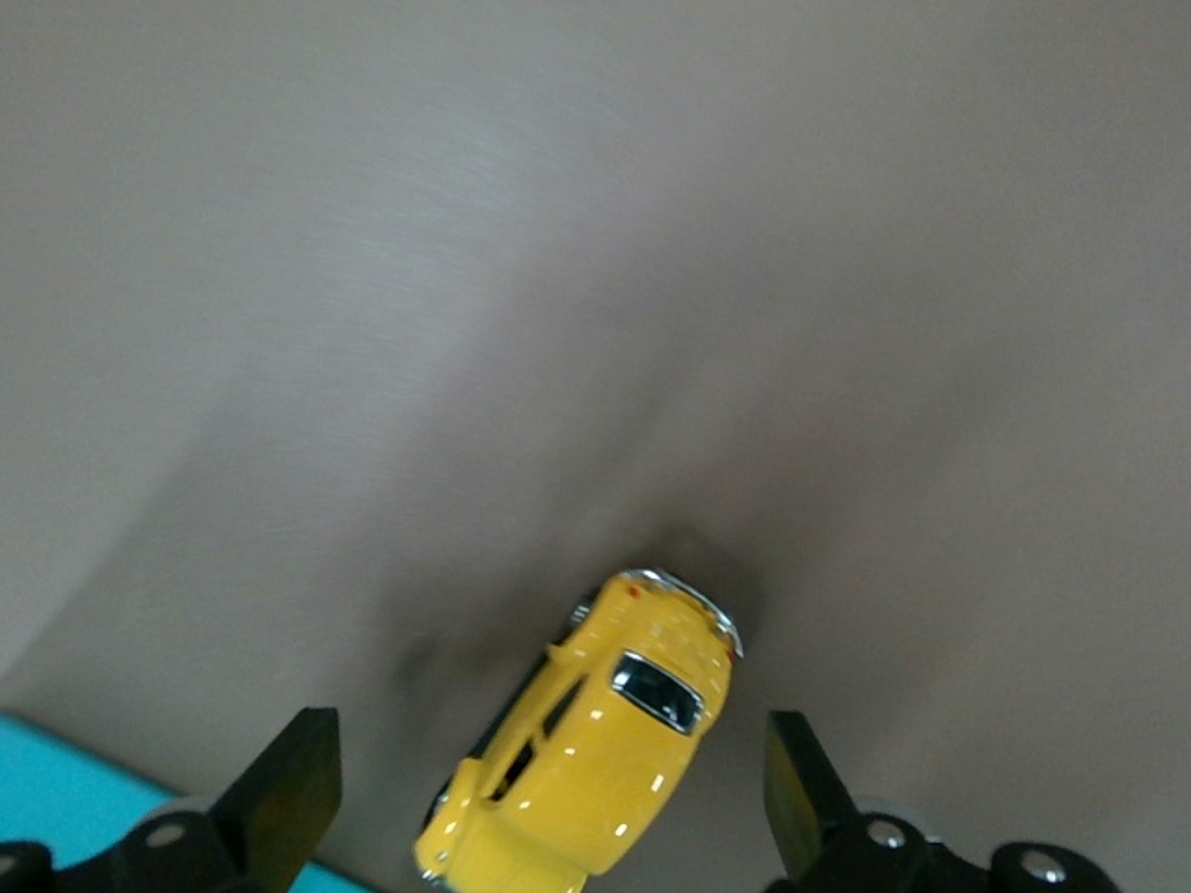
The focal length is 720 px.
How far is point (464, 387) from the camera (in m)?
0.184
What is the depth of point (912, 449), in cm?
19.6
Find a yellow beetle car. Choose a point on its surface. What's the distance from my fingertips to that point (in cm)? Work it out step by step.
Where the fingertips would meet: at (556, 727), depth ≈ 16.4 cm
Yellow beetle car: at (588, 748), depth ≈ 15.7 cm
Ahead = object depth - fingertip depth = 15.7 - 16.4 = -0.7 cm
Right of the fingertips ≈ 0.8 cm
Down from the fingertips ≈ 0.2 cm
Distance = √(ahead² + right² + down²) = √((-0.7)² + 0.8² + 0.2²) = 1.1 cm
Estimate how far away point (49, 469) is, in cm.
18.0
